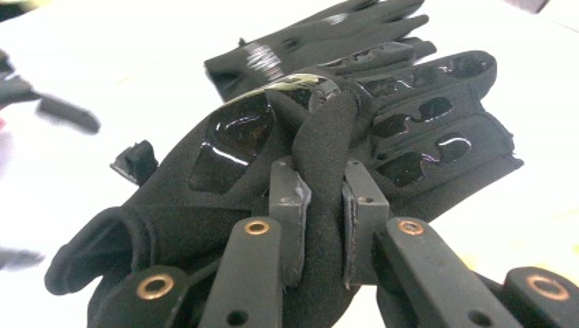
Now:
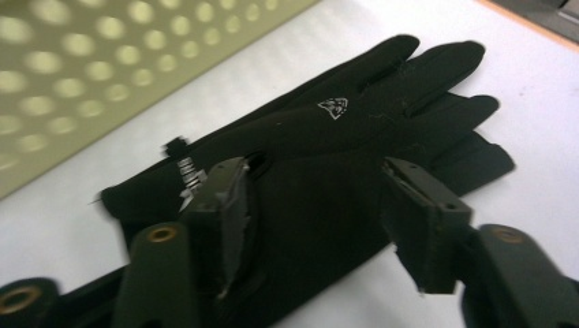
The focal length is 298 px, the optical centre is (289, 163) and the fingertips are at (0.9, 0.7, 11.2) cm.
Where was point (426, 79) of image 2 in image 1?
[392, 5]
